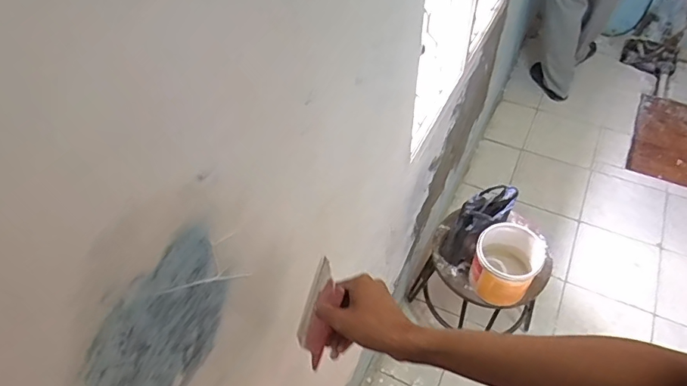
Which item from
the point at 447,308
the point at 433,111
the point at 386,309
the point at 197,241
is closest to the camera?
the point at 197,241

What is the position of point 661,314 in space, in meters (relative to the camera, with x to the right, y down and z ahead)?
(1.128, 0.430, 1.644)

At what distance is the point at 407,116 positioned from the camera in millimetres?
908

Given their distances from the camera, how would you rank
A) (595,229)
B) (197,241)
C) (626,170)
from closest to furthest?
(197,241)
(595,229)
(626,170)

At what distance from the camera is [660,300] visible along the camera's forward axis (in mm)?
1671

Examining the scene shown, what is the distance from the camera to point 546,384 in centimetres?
44.9

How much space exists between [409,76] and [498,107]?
1.594 meters

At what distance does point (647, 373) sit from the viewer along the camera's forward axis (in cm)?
41.2

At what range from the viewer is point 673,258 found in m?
1.799

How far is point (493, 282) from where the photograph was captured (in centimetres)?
114.0

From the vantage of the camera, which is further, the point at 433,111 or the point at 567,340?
the point at 433,111

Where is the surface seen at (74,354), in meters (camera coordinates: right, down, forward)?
(-0.197, 0.118, 0.339)

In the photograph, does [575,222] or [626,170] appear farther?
[626,170]

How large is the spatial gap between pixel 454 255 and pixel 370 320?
0.829m

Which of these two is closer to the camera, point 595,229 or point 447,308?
point 447,308

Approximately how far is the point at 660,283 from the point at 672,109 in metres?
1.064

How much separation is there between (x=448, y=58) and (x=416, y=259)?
0.771m

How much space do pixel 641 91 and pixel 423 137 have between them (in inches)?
72.89

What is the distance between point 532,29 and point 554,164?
876mm

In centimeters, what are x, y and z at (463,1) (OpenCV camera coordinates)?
(28.7, -45.8, 111.1)

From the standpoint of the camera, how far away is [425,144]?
48.45 inches

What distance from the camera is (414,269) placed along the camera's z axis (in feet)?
5.645

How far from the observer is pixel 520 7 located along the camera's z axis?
214.3 centimetres
